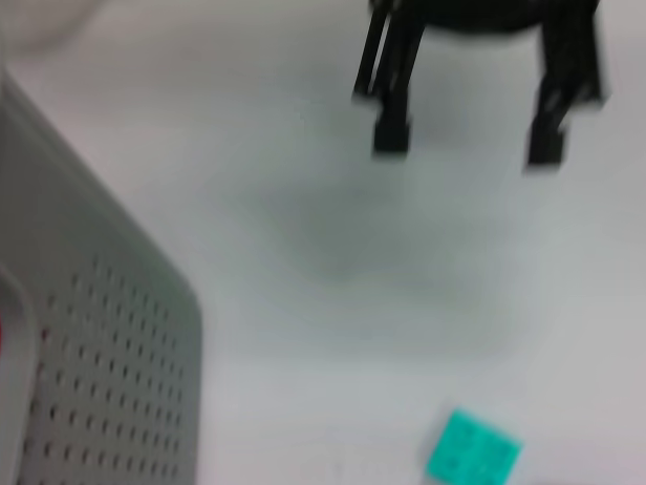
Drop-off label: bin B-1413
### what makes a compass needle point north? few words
Earth's magnetic field

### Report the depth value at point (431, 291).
0.310m

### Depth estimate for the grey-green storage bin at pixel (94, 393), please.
0.198m

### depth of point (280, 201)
0.347m

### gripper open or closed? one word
Open

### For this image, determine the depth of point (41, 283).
0.173m

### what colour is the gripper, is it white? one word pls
Black

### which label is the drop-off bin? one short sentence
The drop-off bin is labelled B-1413.

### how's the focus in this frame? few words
Soft and blurry overall

